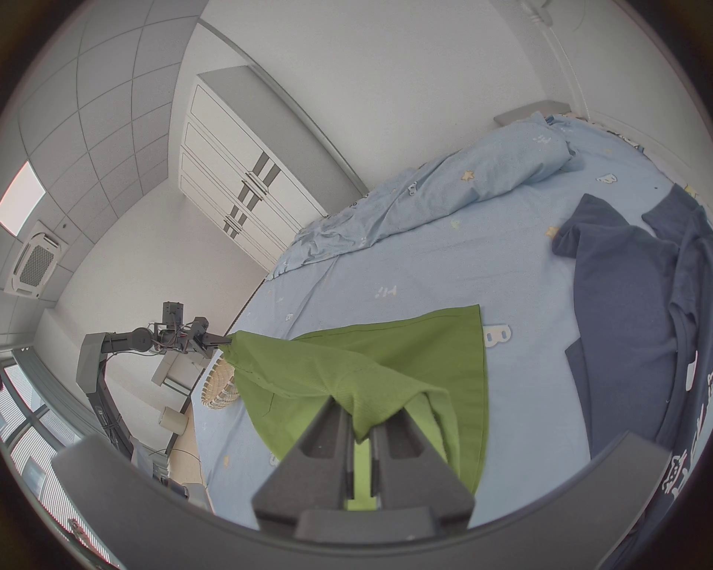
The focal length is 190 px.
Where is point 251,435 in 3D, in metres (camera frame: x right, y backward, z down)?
(-0.247, -0.350, 0.354)

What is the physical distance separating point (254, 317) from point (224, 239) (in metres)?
2.959

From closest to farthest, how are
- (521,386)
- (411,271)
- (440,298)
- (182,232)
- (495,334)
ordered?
(521,386), (495,334), (440,298), (411,271), (182,232)

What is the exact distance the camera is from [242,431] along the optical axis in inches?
14.77

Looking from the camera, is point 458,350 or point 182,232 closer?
point 458,350

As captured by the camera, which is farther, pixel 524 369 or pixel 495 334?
pixel 495 334

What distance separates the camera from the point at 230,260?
3.109m

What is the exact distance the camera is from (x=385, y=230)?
0.567 m

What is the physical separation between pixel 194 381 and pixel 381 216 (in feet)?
12.887

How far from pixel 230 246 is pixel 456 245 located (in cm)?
376.7

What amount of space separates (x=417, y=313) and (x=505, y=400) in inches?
7.42

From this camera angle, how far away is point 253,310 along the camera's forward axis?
1069mm

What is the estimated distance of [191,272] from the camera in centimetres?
263.2

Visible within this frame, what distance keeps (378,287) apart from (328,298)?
0.178 meters

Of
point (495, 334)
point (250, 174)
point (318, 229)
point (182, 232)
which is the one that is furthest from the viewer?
point (182, 232)

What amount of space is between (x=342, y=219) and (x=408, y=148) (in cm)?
87.4

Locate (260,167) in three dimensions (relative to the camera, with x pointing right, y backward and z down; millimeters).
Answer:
(-701, -1190, -870)

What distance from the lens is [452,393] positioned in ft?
0.641

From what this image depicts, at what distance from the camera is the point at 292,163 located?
3.849 ft

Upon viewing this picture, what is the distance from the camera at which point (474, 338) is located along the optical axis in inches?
8.79

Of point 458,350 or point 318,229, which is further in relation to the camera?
point 318,229

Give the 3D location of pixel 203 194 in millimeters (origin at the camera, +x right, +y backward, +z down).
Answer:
(-1695, -1666, -1015)

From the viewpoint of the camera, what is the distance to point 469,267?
307mm
